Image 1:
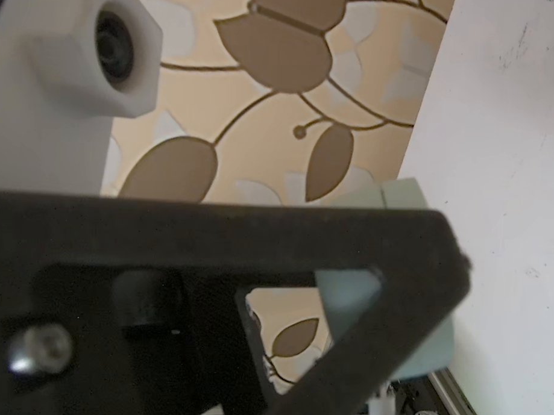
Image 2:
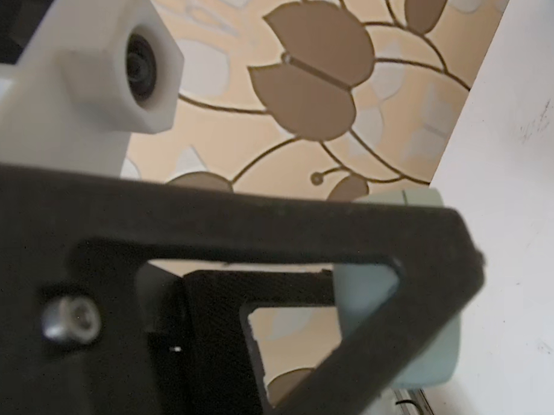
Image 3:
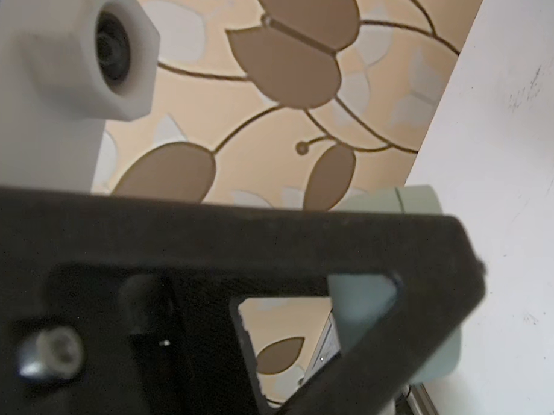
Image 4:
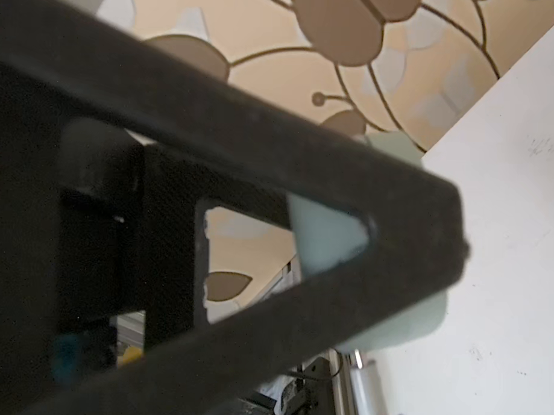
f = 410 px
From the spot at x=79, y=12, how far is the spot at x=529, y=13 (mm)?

538 mm

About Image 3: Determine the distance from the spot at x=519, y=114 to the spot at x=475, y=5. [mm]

224 mm

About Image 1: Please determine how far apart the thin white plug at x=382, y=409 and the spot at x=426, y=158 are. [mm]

403 mm

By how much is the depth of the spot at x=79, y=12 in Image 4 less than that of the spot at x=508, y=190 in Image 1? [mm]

244 mm

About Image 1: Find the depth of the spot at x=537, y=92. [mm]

287 mm

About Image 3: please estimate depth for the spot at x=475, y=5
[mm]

473 mm

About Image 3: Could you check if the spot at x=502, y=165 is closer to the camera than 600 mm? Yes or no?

yes

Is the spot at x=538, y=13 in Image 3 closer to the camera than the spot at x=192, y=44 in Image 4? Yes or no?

yes

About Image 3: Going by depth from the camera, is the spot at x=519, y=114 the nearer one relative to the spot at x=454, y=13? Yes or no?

yes

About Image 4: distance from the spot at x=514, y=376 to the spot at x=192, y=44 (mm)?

443 mm

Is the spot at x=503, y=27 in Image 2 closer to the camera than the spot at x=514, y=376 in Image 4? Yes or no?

no

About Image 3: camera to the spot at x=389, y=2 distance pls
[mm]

473 mm

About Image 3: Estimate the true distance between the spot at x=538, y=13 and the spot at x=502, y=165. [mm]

133 mm

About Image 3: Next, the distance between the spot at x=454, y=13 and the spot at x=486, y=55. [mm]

118 mm

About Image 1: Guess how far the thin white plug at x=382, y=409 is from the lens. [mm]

81 mm

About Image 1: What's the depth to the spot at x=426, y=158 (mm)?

442 mm

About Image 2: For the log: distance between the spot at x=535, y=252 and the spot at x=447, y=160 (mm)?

191 mm

